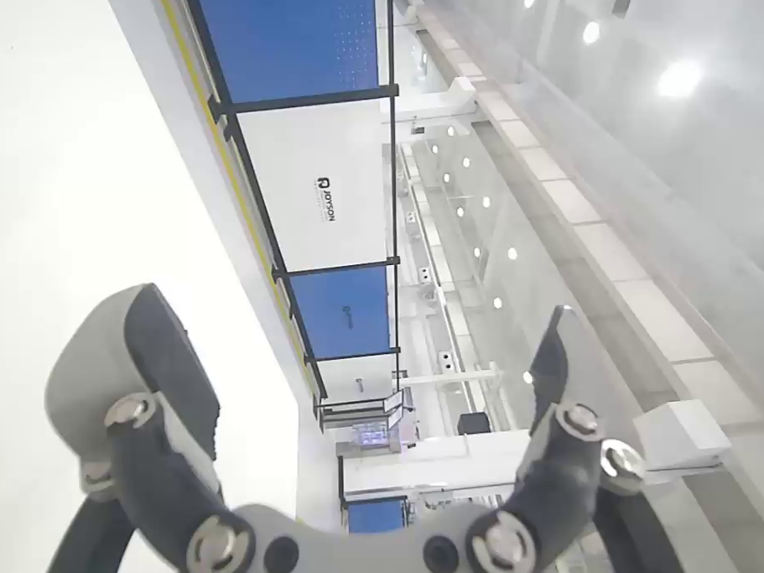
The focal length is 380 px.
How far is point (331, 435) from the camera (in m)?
4.115
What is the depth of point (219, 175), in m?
2.283
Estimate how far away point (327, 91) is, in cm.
217.9
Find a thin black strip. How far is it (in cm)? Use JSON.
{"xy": [380, 91], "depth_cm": 197.0}
